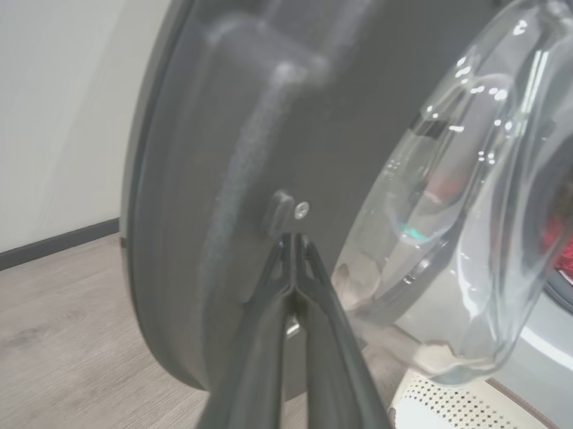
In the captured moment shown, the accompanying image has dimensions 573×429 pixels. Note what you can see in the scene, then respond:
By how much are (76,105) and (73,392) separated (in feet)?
1.865

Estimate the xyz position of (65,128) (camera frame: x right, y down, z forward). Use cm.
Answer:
(-47.7, -18.5, 65.1)

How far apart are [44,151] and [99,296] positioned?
33.8 centimetres

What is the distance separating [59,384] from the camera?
51.2 cm

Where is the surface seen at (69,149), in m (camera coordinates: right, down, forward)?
(-0.486, -0.147, 0.677)

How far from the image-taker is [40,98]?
1.951 ft

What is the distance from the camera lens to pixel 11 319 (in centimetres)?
59.7

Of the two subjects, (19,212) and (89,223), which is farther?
(89,223)

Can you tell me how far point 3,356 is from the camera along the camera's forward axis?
1.749 feet

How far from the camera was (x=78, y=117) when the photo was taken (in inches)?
25.90

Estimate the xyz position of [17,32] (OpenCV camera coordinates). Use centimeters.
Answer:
(-47.4, -32.2, 52.2)

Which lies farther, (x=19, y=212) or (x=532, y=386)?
(x=19, y=212)

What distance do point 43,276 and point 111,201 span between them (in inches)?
9.35

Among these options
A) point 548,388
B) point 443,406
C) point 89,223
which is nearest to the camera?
point 548,388

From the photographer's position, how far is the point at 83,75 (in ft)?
2.052

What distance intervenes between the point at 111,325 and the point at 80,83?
0.512 meters

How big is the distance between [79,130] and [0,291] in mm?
397

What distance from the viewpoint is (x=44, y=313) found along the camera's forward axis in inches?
24.55

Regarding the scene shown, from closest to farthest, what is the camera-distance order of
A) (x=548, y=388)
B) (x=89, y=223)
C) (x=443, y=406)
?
(x=548, y=388), (x=443, y=406), (x=89, y=223)

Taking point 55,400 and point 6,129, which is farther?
point 6,129

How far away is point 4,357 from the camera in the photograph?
0.533 meters

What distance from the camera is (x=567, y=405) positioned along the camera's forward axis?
0.435 metres

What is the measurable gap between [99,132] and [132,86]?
0.433 feet
